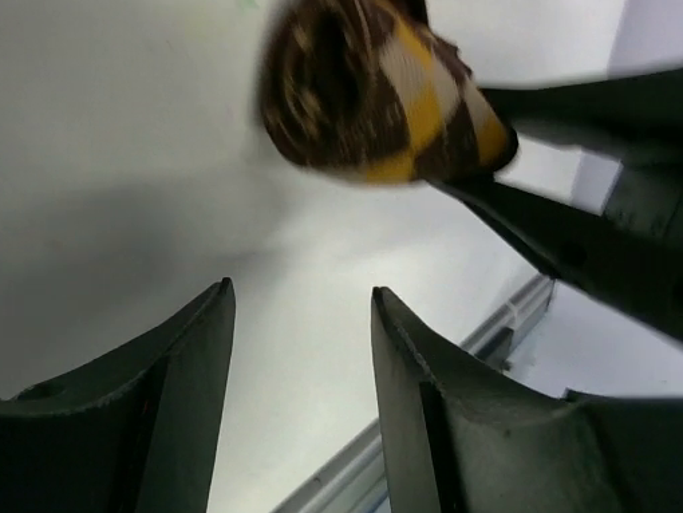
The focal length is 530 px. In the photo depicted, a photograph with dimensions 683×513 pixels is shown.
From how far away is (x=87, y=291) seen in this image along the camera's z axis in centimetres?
12.7

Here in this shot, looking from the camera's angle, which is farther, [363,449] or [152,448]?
[363,449]

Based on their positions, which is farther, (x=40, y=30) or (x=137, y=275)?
(x=137, y=275)

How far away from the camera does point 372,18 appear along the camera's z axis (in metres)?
0.124

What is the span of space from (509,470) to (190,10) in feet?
0.399

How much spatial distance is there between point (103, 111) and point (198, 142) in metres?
0.029

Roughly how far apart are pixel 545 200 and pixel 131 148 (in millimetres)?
114

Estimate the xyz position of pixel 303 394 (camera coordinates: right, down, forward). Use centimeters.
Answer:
(-1.7, 6.1, 23.4)

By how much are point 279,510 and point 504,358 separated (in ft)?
1.052

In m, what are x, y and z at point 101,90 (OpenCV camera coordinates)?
(-0.053, -0.037, 0.113)

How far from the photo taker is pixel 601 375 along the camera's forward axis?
676mm

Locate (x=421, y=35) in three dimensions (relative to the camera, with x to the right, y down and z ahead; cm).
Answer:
(2.1, -5.8, 13.6)

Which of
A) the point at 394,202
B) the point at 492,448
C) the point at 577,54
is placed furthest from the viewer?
the point at 577,54

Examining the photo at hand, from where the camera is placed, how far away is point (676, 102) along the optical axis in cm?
12.9

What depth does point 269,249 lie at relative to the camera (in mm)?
181

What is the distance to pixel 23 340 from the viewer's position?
0.118 m

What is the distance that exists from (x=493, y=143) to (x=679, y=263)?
6.4 cm

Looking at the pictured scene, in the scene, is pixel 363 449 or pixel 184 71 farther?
pixel 363 449

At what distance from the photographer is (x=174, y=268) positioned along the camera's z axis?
0.148 m

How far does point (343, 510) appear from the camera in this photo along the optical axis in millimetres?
318

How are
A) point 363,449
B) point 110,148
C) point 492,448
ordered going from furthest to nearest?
1. point 363,449
2. point 110,148
3. point 492,448

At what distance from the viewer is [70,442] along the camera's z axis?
5.5 centimetres

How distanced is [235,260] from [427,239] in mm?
150
